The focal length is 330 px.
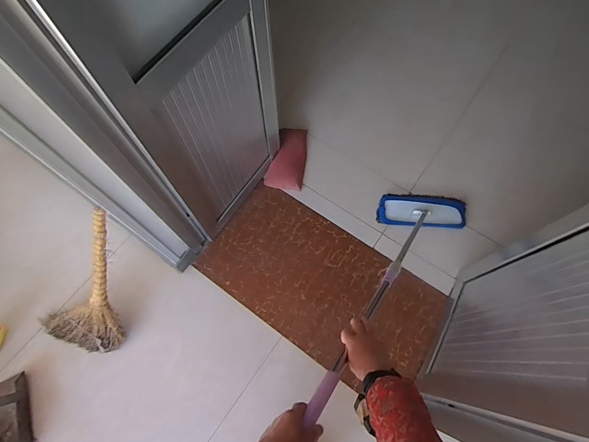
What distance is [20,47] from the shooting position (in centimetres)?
52.0

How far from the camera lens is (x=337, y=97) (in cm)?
172.7

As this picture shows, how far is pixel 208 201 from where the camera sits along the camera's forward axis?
1349 millimetres

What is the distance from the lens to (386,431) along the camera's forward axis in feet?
1.402

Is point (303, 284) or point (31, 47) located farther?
point (303, 284)

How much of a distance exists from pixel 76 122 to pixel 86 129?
0.024 meters

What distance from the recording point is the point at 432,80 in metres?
2.232

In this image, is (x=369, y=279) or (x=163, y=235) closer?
(x=163, y=235)

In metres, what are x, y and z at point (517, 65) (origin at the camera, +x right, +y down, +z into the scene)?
(1.270, -0.884, 1.921)

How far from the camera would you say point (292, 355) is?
1.348 metres

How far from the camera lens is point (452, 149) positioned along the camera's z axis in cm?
159.1

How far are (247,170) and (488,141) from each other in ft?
3.541

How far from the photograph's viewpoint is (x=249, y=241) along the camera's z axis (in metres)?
1.566

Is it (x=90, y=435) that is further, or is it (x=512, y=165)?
(x=512, y=165)

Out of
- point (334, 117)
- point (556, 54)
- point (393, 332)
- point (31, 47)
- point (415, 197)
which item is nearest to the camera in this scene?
point (31, 47)

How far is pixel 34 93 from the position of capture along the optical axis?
57.8cm

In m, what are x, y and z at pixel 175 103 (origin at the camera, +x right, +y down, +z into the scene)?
(-0.310, -0.306, 0.869)

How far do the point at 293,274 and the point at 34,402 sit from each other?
1130mm

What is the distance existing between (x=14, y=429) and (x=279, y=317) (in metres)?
1.073

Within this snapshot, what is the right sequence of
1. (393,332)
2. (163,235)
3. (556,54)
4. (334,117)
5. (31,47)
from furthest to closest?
1. (556,54)
2. (334,117)
3. (393,332)
4. (163,235)
5. (31,47)

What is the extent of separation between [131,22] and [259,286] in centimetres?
105.4

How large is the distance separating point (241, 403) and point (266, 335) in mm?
266

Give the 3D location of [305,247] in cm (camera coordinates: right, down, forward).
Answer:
(5.2, 12.3, 152.8)
